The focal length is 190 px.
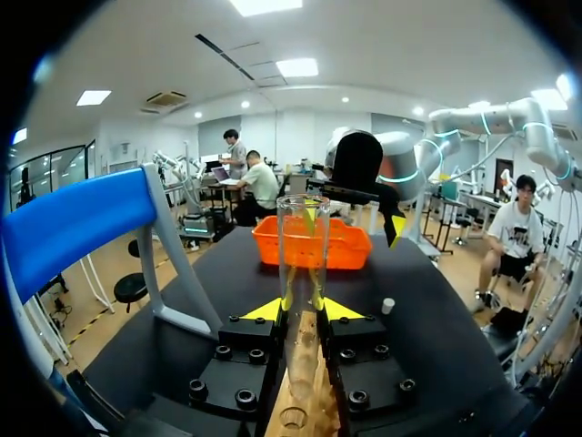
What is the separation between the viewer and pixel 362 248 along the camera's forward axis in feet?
1.442

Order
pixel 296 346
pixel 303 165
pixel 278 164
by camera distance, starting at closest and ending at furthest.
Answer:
pixel 296 346 → pixel 303 165 → pixel 278 164

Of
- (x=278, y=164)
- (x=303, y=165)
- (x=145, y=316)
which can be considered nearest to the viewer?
(x=145, y=316)

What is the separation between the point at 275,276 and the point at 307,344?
35.0 cm

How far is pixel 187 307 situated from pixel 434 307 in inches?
19.92

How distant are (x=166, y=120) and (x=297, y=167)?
3943mm

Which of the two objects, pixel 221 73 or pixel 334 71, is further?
pixel 334 71

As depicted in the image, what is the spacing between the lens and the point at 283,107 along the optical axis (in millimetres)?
4480

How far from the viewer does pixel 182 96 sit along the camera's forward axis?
2.635m

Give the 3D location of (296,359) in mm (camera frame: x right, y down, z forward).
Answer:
(-2, 83, 103)

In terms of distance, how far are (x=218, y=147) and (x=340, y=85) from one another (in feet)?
13.208

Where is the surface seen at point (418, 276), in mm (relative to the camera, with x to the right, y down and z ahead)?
(307, 125, 425)

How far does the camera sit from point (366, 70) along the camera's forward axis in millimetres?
2213

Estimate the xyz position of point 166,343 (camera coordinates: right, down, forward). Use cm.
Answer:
(-22.2, 19.1, 21.9)

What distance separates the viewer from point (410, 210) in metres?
4.178

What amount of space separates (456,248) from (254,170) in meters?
3.109

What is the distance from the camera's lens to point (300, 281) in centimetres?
8.8

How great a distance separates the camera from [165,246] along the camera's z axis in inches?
7.93

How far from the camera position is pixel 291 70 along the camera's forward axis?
234.7 centimetres

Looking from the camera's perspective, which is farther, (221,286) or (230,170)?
(230,170)

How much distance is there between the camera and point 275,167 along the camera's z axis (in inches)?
183.21

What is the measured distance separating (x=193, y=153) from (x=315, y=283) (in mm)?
6678

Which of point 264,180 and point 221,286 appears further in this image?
point 264,180
